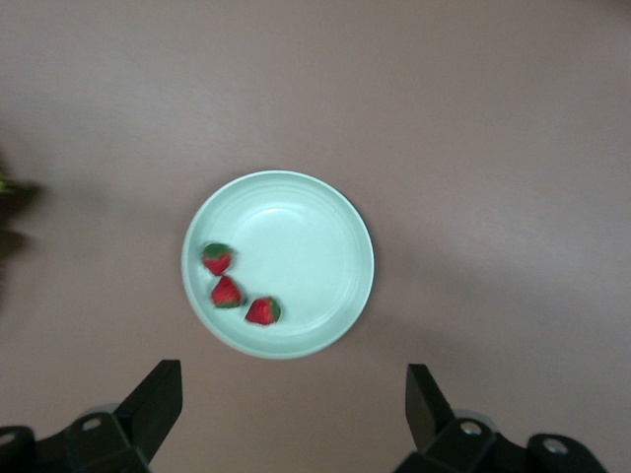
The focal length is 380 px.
Counting only the direction the gripper points, the small red strawberry @ 218,253 is ahead of the jaw tips by 235 mm.
The pale mint-green plate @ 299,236 lies roughly 261 mm from the fingertips.
The gripper is lined up with the small red strawberry @ 218,253 once it moves 94 mm to the left and 28 mm up.
